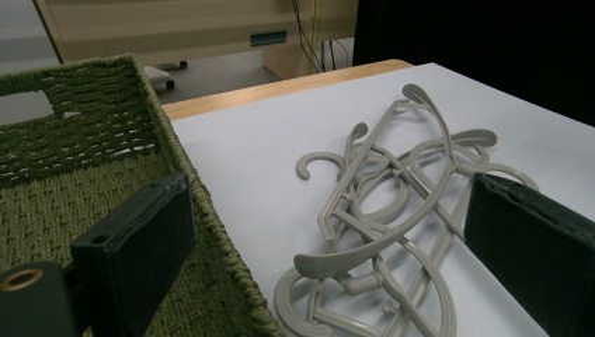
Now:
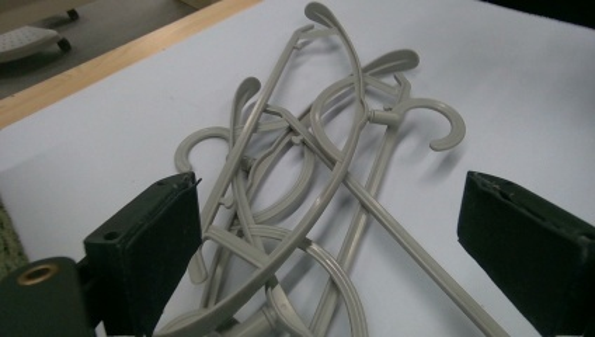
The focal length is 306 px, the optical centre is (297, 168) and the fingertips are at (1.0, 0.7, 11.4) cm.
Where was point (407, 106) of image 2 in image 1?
[488, 167]
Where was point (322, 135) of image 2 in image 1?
[419, 172]
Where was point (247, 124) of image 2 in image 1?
[359, 153]
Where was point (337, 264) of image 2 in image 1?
[429, 259]
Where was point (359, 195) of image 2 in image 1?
[447, 220]
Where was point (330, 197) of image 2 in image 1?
[424, 214]
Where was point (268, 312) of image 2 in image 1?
[378, 274]
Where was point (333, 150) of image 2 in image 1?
[428, 183]
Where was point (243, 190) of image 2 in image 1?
[355, 195]
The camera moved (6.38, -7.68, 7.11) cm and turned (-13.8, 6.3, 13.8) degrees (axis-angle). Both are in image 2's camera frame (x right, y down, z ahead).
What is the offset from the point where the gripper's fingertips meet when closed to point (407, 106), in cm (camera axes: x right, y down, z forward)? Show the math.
In image 1: (488, 167)
Lens distortion: small
Corrected for the turn = (488, 167) rotated by (13.8, -6.3, -13.8) degrees = (438, 53)
Shift in y = 53 - 106 = -53 px
Pixels from centre = 53 - 168 = -115 px
Depth = (focal length * move down - pixels from centre * move ahead) / shift = (306 * (-7.68) - (-115) * 7.11) / (-53) = (-2350.08 - (-817.65)) / (-53) = -1532.43 / (-53) = 28.9 cm
Right of the camera = (x - centre x) * depth / focal length = (407 - 297) * 28.9 / 306 = 10.4 cm
Down from the camera = (y - centre y) * depth / focal length = (106 - 168) * 28.9 / 306 = -5.9 cm
Offset = (right, down, depth) - fingertips = (10.4, -5.9, 28.9) - (1.0, 0.7, 11.4) = (9.4, -6.6, 17.5) cm
If I closed now, would that point be between the fingertips? no
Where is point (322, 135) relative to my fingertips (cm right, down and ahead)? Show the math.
In image 1: (419, 172)
Lens distortion: small
Corrected for the turn = (419, 172) rotated by (13.8, -6.3, -13.8) degrees = (374, 73)
Shift in y = 73 - 135 = -62 px
Pixels from centre = 73 - 168 = -95 px
Depth = (focal length * move down - pixels from centre * move ahead) / shift = (306 * (-7.68) - (-95) * 7.11) / (-62) = (-2350.08 - (-675.45)) / (-62) = -1674.63 / (-62) = 27.0 cm
Right of the camera = (x - centre x) * depth / focal length = (322 - 297) * 27.0 / 306 = 2.2 cm
Down from the camera = (y - centre y) * depth / focal length = (135 - 168) * 27.0 / 306 = -2.9 cm
Offset = (right, down, depth) - fingertips = (2.2, -2.9, 27.0) - (1.0, 0.7, 11.4) = (1.2, -3.6, 15.6) cm
If I closed now, would that point be between the fingertips? no
